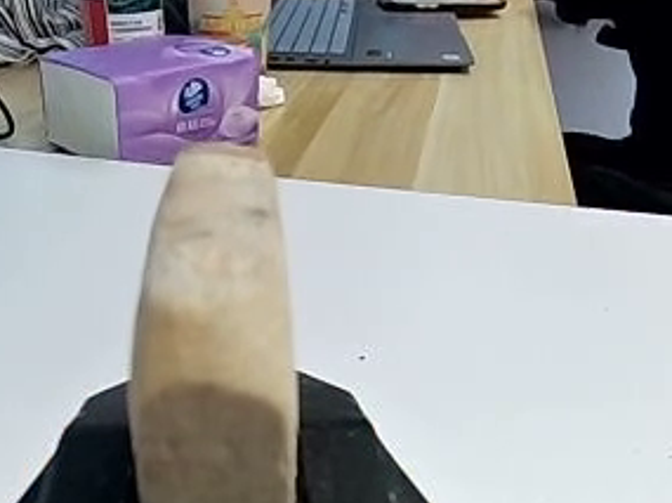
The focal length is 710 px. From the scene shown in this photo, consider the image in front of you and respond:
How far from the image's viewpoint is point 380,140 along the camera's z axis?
0.530 metres

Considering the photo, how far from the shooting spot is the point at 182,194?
7.1 centimetres

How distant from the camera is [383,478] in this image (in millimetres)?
66

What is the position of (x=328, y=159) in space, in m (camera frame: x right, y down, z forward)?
(-0.006, -0.059, 0.498)

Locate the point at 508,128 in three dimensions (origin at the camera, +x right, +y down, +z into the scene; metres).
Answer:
(0.119, -0.084, 0.567)

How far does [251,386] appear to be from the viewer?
0.185ft

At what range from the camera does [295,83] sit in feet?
2.130

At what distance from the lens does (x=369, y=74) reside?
0.684 meters

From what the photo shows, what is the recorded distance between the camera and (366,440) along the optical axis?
7.1cm

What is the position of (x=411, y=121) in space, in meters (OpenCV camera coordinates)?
(0.052, -0.092, 0.570)

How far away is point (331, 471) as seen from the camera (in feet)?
0.217

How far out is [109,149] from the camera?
461mm

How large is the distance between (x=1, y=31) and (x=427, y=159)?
1.516ft
